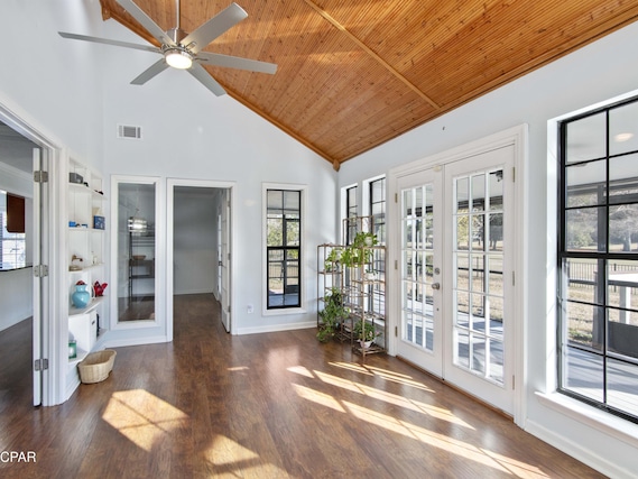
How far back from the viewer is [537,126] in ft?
8.74

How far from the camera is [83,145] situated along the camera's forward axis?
3911 mm

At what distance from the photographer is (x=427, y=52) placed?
310cm

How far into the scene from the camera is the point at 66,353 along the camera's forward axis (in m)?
3.15

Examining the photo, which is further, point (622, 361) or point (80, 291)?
point (80, 291)

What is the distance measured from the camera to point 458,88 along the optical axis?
329cm

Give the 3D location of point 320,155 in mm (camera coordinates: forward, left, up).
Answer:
(5993, -15, 1444)

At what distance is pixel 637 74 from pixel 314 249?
14.7 feet

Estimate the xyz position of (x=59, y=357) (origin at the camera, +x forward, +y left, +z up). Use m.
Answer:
(3.10, 2.33, -1.06)

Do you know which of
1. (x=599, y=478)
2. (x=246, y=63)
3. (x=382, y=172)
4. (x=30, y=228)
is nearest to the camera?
(x=599, y=478)

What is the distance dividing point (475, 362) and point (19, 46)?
4469mm

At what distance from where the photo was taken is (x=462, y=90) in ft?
10.8

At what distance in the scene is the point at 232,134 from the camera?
17.9 feet

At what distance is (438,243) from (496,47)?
181cm

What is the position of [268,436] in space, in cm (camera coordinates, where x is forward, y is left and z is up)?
(263, 38, -149)

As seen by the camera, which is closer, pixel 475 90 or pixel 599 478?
pixel 599 478

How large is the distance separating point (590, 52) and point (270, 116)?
13.9 ft

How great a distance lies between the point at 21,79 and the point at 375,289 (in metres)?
4.33

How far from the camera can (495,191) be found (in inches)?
122

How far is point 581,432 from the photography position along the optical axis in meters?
2.37

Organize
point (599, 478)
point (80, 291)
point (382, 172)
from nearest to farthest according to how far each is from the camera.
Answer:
point (599, 478) < point (80, 291) < point (382, 172)

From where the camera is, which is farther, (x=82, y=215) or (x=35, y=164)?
(x=82, y=215)

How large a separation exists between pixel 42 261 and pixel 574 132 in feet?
14.6
